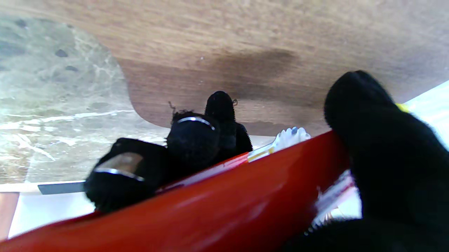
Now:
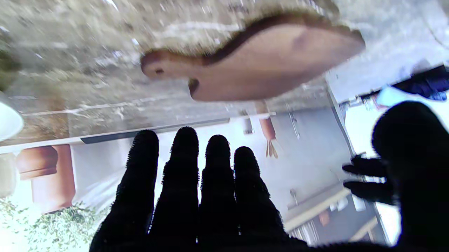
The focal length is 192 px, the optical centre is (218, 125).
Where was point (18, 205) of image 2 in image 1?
out of view
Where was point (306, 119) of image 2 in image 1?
hidden
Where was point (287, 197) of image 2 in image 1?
out of view
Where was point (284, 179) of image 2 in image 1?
out of view
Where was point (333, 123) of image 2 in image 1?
hidden
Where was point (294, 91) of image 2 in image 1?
hidden
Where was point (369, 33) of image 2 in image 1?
out of view
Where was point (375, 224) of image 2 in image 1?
out of view
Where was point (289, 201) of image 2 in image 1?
out of view
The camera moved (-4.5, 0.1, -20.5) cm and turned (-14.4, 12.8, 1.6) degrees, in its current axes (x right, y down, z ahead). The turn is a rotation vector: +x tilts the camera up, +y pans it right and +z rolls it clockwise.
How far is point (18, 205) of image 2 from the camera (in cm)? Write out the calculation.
Same point in image 1: out of view, so can't triangulate
Estimated depth ~ 42.4 cm
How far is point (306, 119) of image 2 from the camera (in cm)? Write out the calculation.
Same point in image 1: hidden, so can't triangulate
Estimated depth ~ 100.2 cm
